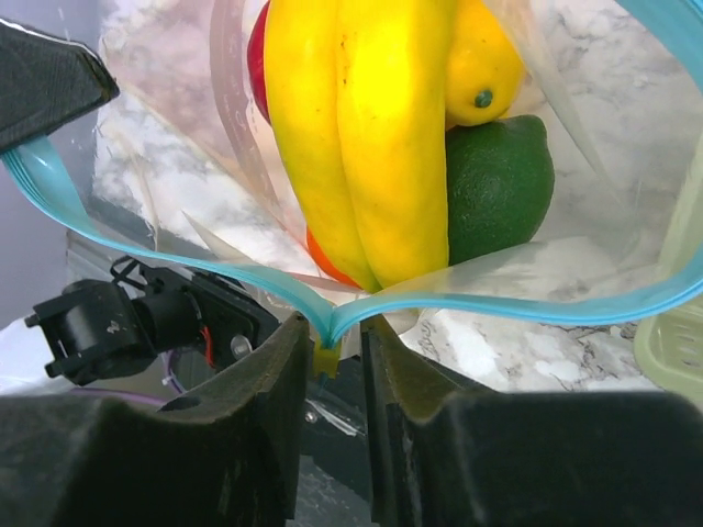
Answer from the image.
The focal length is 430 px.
The surface at (246, 422) lies at a distance from the surface at (341, 97) of about 105 mm.
The distance between the lens and the surface at (659, 59) is 234 mm.
The surface at (246, 422) is at a depth of 65 mm.
The surface at (129, 339) sits deeper in the scene than the surface at (341, 97), by 240 mm.
The surface at (511, 321) appears at a camera distance of 298 mm.
Between the surface at (68, 31) and the surface at (129, 339), the distance is 432 mm.
